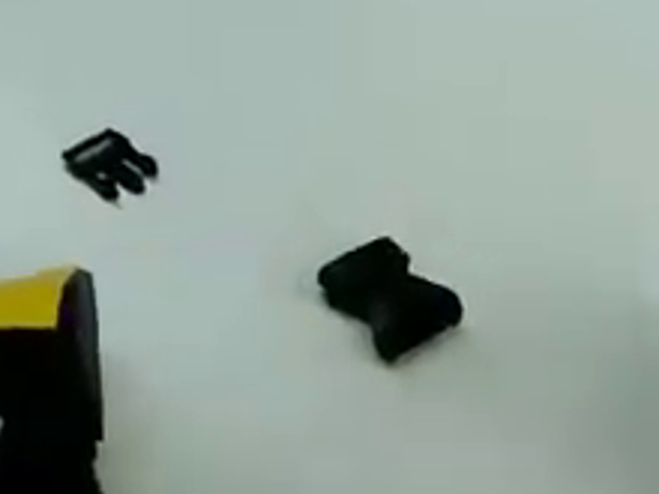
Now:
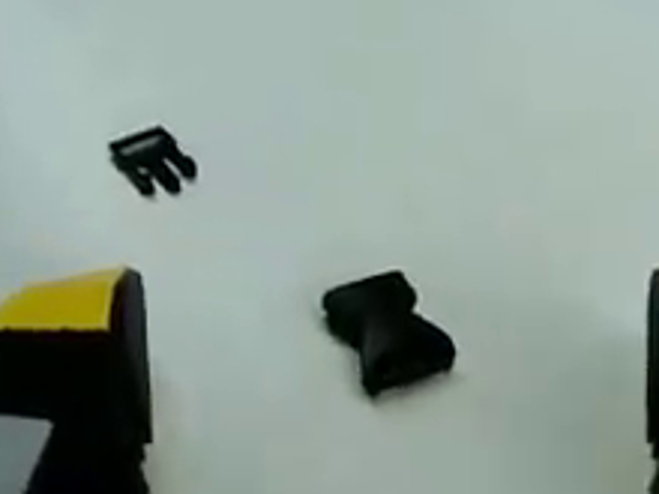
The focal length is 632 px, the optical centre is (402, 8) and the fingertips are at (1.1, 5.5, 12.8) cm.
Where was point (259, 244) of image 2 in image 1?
[236, 230]
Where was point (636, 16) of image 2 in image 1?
out of view
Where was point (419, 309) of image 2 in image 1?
[414, 270]
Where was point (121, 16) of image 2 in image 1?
[43, 23]
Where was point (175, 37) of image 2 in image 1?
[103, 37]
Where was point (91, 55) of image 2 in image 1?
[19, 69]
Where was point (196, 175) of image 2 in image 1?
[157, 171]
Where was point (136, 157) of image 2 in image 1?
[92, 163]
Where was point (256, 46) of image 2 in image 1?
[188, 36]
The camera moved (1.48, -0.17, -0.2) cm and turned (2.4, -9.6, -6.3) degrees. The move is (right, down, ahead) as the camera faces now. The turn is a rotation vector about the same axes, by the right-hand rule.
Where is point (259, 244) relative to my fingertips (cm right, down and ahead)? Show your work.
In image 1: (236, 230)
Lens distortion: large, but it mostly cancels out here
Corrected for the turn = (236, 230) rotated by (-2.4, 9.6, 6.3) degrees = (319, 239)
Disparity in x = 319 - 259 = 60 px
Pixels from centre = 319 - 402 = -83 px
Depth = (focal length * move right - pixels from centre * move ahead) / disparity = (632 * 1.48 - (-83) * (-0.2)) / 60 = (935.36 - 16.6) / 60 = 918.76 / 60 = 15.3 cm
Right of the camera: about -3.7 cm
Down from the camera: about 6.1 cm
From the fingertips = (right, down, depth) - fingertips = (-3.7, 6.1, 15.3) - (1.1, 5.5, 12.8) = (-4.8, 0.6, 2.5) cm
Between the fingers? no
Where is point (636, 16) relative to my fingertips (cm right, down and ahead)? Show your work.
In image 1: out of view, so can't triangulate
Depth by eye: about 31.6 cm
Right of the camera: about 12.3 cm
Down from the camera: about 0.4 cm
From the fingertips = (right, down, depth) - fingertips = (12.3, 0.4, 31.6) - (1.1, 5.5, 12.8) = (11.2, -5.1, 18.8) cm
Between the fingers? no
